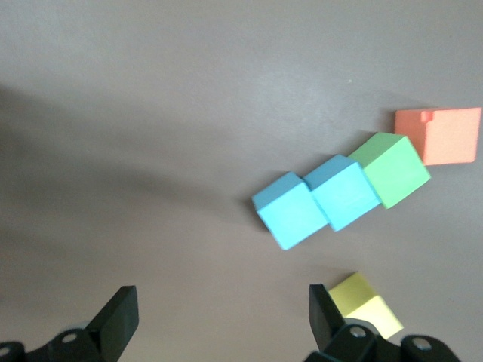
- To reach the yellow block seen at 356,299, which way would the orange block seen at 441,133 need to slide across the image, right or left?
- Left
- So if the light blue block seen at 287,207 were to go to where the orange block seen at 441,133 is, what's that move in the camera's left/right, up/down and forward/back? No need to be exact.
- Right 0.17 m / up 0.08 m / back 0.01 m
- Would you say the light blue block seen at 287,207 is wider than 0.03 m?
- Yep
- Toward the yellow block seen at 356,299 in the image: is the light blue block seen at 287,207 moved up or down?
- Down
